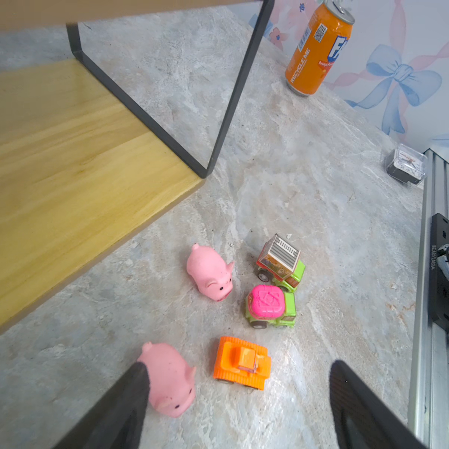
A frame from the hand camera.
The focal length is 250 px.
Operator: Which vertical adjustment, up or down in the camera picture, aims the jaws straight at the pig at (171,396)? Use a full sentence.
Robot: Judging by the wrist camera, the tool tip reaches alignment with the pig at (171,396) by moving down.
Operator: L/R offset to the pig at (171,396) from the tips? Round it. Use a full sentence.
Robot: Compared with the fingertips, the pig at (171,396) sits off to the side by 4 centimetres to the left.
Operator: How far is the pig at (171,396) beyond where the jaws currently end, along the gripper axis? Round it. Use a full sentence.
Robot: In the pointing direction, the distance still to close between the jaws and the pig at (171,396) is 4 centimetres.
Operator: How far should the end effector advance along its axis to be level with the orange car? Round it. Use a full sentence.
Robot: In the gripper's forward direction, the gap from the tips to the orange car measures 6 centimetres.
